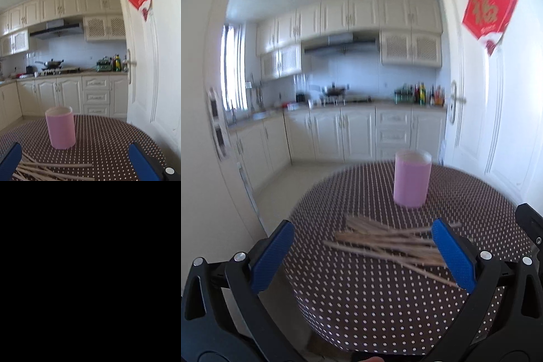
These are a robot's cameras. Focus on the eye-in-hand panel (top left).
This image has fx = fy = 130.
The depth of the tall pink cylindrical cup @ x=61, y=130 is 35.2 cm.
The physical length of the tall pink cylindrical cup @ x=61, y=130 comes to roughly 13.1 cm.
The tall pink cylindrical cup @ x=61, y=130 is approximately 7.6 cm in width.
